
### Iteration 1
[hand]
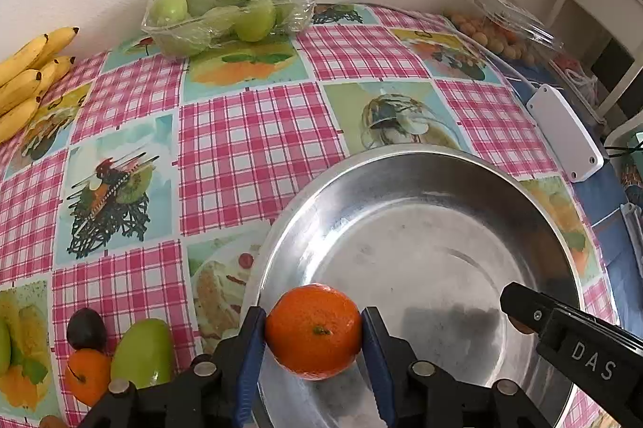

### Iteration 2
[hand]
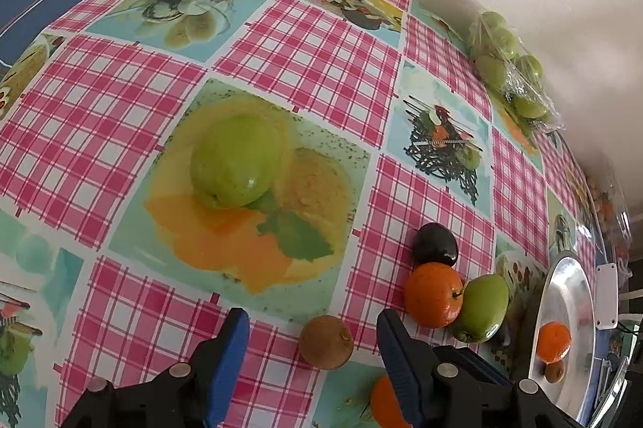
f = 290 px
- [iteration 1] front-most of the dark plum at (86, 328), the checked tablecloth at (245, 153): dark plum
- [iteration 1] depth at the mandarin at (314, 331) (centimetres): 10
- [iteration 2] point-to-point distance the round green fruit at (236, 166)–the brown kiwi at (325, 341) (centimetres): 8
